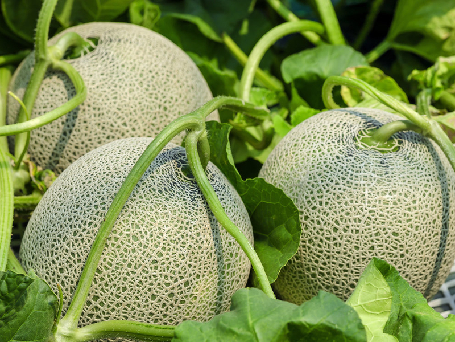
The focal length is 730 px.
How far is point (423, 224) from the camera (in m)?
0.487
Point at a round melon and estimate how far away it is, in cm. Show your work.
Position in the image: (141, 240)
Edge pixels: (33, 213), (250, 264)
Size in the image = sqrt((250 - 33)^2 + (264 - 213)^2) = 223 px
True size: about 13.8 cm
Depth = focal length * true size / size in the image = 730 * 13.8 / 223 = 45.2 cm
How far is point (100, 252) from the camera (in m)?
0.431
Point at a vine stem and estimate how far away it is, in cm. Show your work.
Position in the image: (131, 184)
Edge pixels: (57, 331), (219, 97)
Size in the image = sqrt((219 - 57)^2 + (331 - 97)^2) = 285 px
True size: about 17.1 cm
Depth = focal length * true size / size in the image = 730 * 17.1 / 285 = 43.8 cm
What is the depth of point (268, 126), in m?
0.636
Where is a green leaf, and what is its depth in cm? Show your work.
Position in the image: (259, 207)
Edge pixels: (210, 121), (289, 258)
Size in the image = sqrt((289 - 210)^2 + (258 - 121)^2) = 158 px
True size: about 11.1 cm
Depth = focal length * true size / size in the image = 730 * 11.1 / 158 = 51.3 cm
